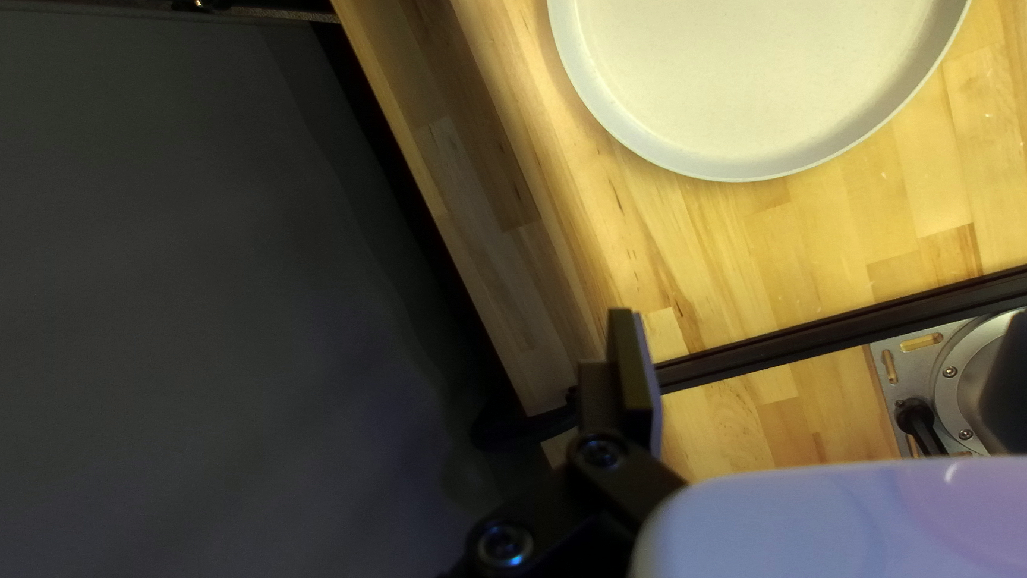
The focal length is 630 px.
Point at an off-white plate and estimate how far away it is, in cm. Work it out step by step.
Pixel: (739, 88)
Endpoints: (577, 90), (916, 90)
Span in the image = 916 - 577 = 339 px
Physical span ≈ 21.4 cm
Depth = focal length · physical span / span in the image = 630 · 21.4 / 339 = 39.8 cm
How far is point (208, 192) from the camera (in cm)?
44.0
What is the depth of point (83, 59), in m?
0.382
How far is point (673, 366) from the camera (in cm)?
50.5
